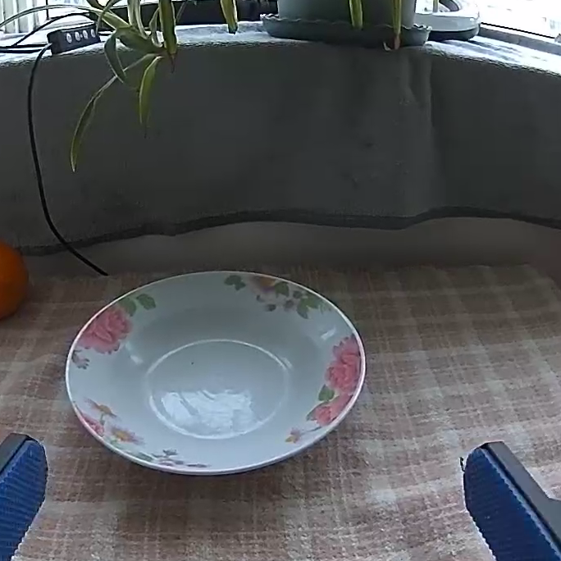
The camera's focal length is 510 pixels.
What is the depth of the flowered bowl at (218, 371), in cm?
30.3
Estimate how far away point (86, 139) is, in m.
0.396
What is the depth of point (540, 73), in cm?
36.0
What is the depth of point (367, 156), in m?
0.383
